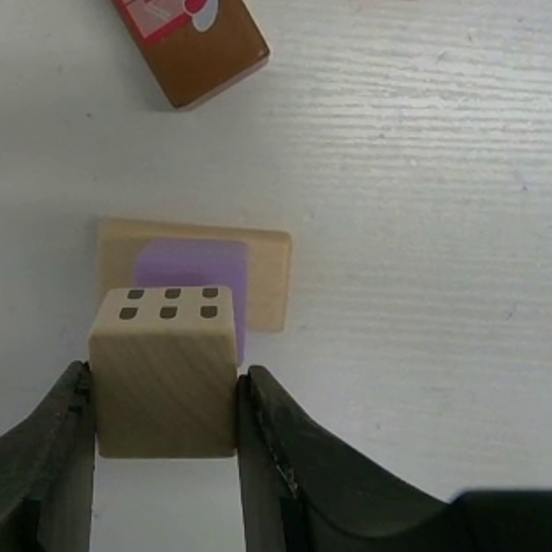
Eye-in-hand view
Would shoving the small pale block at (123, 238) rightward bring it closer to the middle of the picture? Format: JSON -> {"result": "yes"}
If you cropped rows off the bottom of the photo one at a time, which of the dotted pale wooden cube at (162, 343) or the small pale block at (123, 238) would disappear first? Format: JSON -> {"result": "the dotted pale wooden cube"}
